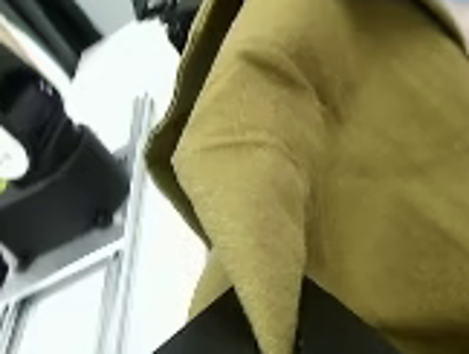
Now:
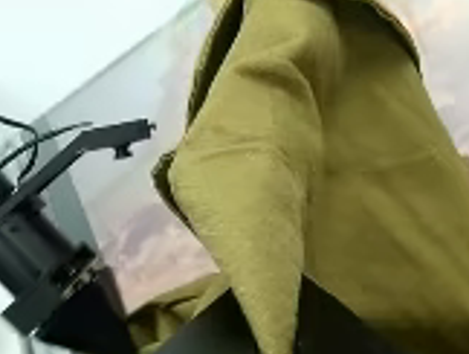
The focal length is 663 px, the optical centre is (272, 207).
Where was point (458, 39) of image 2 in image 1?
out of view
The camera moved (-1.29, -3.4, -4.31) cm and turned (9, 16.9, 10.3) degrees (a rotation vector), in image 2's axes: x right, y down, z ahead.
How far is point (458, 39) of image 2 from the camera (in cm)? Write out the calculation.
In image 1: out of view, so can't triangulate
Estimated depth ≈ 71.0 cm
